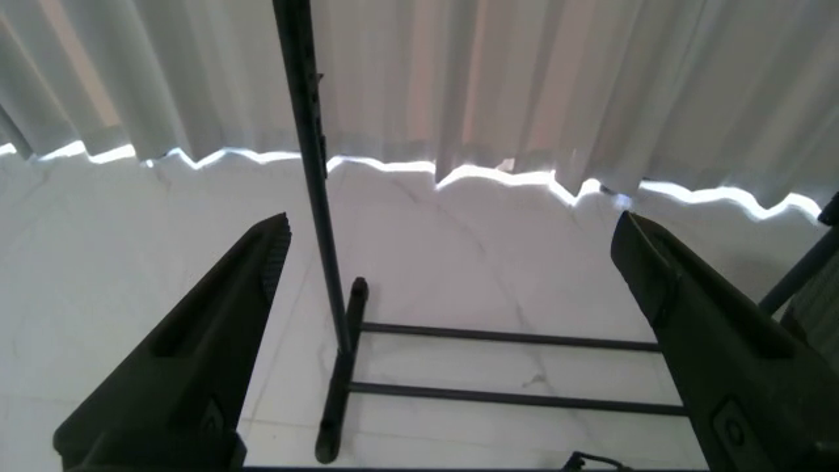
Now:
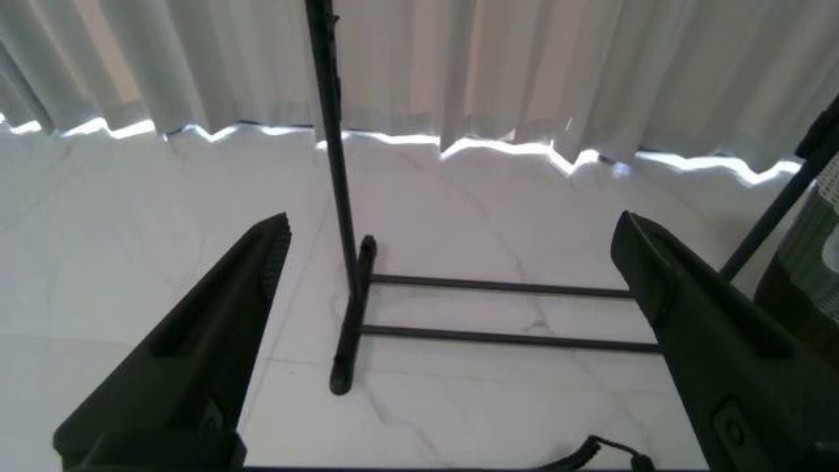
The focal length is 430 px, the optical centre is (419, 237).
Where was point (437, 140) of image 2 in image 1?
[432, 168]
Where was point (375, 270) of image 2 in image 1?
[366, 318]
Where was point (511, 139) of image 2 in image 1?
[510, 169]
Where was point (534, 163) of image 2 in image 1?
[534, 194]
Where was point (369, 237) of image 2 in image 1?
[360, 280]
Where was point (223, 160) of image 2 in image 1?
[208, 189]
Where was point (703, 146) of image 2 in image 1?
[710, 178]
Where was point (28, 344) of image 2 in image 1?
out of view
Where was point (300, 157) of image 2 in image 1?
[290, 187]
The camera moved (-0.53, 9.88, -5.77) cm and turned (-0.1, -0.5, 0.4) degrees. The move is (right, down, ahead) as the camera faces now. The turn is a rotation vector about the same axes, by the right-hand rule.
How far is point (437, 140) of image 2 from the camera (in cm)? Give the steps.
Same point in image 1: (432, 168)
Lens distortion: small
Corrected for the turn = (432, 168) rotated by (0.1, 0.5, -0.4) degrees = (435, 167)
Disparity in y = 167 - 140 = 27 px
Pixels from centre = 167 - 237 = -70 px
Depth = (focal length * move down - pixels from centre * move ahead) / disparity = (430 * 9.88 - (-70) * (-5.77)) / 27 = (4248.4 - 403.9) / 27 = 3844.5 / 27 = 142.4 cm
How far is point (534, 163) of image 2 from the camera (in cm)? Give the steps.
Same point in image 1: (534, 194)
Lens distortion: small
Corrected for the turn = (534, 194) rotated by (0.1, 0.5, -0.4) degrees = (538, 192)
Disparity in y = 192 - 163 = 29 px
Pixels from centre = 192 - 237 = -45 px
Depth = (focal length * move down - pixels from centre * move ahead) / disparity = (430 * 9.88 - (-45) * (-5.77)) / 29 = (4248.4 - 259.65) / 29 = 3988.75 / 29 = 137.5 cm
